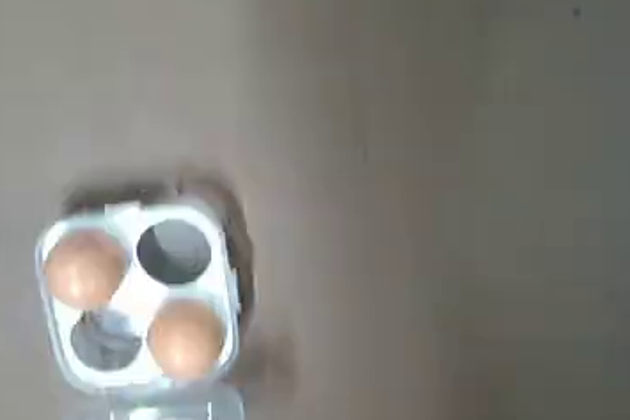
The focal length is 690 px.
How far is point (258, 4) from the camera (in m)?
0.360
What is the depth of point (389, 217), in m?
0.393
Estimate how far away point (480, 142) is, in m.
0.378
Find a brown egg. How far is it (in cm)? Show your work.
Location: (187, 328)
Opposite edges: (186, 300), (186, 380)
Apparent span = 380 − 300 = 80 px
Actual span ≈ 4.4 cm
Depth = focal length × actual span / apparent span = 690 × 4.4 / 80 = 38.0 cm
